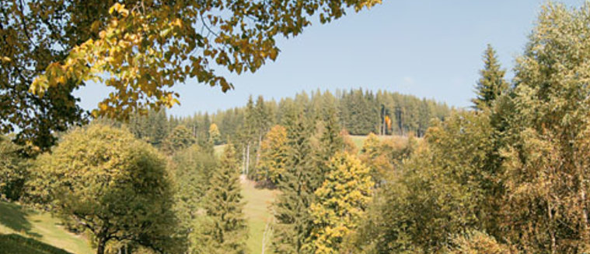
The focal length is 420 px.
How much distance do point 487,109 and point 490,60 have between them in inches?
440

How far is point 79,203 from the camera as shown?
2301cm

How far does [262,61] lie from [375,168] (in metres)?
75.0

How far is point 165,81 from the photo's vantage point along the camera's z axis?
4582 millimetres

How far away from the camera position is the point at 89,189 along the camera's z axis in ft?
86.2

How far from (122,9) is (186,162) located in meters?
74.6

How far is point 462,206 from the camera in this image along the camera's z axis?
21145 millimetres

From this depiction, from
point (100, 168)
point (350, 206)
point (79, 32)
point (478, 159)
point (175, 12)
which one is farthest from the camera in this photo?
point (350, 206)

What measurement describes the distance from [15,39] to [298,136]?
1752 inches

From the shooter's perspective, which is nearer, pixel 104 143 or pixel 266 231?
pixel 104 143

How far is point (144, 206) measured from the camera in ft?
77.6

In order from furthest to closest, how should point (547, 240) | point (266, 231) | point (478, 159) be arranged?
point (266, 231)
point (478, 159)
point (547, 240)

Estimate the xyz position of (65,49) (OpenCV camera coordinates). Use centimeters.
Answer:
(-414, -139, 749)

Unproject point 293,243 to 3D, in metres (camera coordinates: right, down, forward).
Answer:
(-0.17, 11.71, 42.08)

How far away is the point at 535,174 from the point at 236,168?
30583mm

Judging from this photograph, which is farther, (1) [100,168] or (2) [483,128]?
(1) [100,168]

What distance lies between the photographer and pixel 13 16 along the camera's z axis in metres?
7.77

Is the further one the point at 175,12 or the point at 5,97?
the point at 5,97

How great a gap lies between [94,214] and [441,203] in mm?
18866

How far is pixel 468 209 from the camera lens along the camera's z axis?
69.7 ft

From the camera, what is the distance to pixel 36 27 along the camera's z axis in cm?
788

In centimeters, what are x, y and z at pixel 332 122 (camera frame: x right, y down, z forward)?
(437, -50, 4898)

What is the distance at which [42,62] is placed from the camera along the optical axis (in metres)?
7.41
